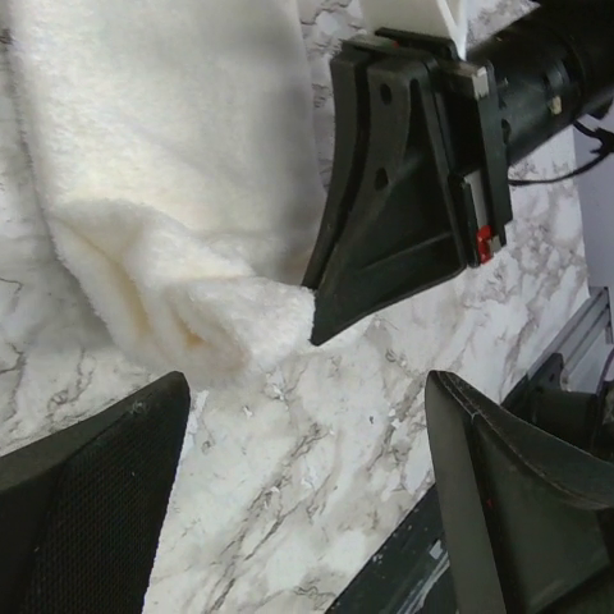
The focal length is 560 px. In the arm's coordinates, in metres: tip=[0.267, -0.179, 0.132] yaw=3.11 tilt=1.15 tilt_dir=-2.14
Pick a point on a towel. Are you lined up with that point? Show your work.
Towel: pixel (163, 83)
Spot straight below the gripper: (86, 363)
Gap right in the picture ≈ 0.031 m
Gap up in the picture ≈ 0.126 m
Picture right, in the arm's axes = (cos(yaw), sin(yaw)) = (cos(3.11), sin(3.11)) = (-1.000, 0.032)
Picture up, in the arm's axes = (-sin(yaw), cos(yaw)) = (-0.032, -1.000)
Move = gap right × picture right + gap up × picture up = 0.031 × (-1.000, 0.032) + 0.126 × (-0.032, -1.000) = (-0.035, -0.125) m
New position = tip + move = (0.267, -0.179) + (-0.035, -0.125) = (0.232, -0.304) m
Distance to move = √((-0.035)² + (-0.125)²) = 0.130 m
Lined up (within 0.02 m)? 0.130 ≥ 0.02, so no
